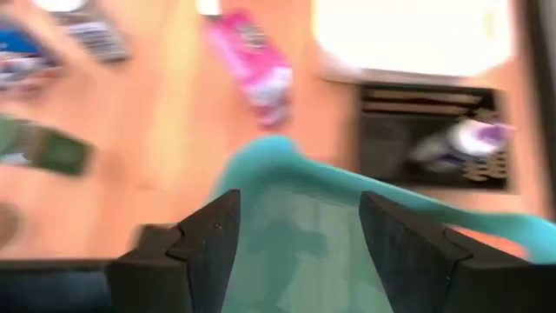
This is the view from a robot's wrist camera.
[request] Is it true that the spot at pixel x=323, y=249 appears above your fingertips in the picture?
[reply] No
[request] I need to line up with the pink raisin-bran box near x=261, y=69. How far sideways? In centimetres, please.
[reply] Left 2.2 centimetres
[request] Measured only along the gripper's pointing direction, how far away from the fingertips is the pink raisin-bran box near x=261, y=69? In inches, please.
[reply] 5.5 inches
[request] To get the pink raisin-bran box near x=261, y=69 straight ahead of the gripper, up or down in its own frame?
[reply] Up
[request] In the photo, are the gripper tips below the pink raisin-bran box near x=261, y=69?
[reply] Yes
